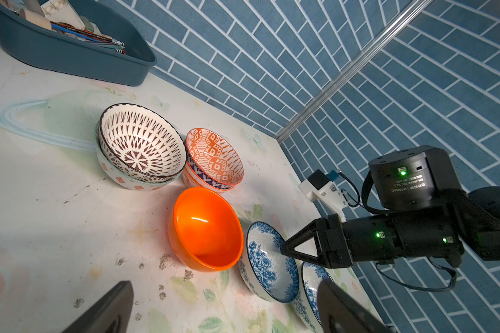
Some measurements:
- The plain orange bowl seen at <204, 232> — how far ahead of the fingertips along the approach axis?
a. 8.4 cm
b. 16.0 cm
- b
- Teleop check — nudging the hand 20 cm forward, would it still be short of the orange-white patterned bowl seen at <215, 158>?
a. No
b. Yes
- b
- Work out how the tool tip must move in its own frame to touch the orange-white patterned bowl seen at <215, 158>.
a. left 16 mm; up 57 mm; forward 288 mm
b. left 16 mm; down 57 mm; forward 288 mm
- b
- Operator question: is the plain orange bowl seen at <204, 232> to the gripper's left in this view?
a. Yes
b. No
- a
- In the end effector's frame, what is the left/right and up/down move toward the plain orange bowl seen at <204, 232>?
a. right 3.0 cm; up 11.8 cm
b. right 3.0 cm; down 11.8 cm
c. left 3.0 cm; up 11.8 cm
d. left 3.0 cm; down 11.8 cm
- d
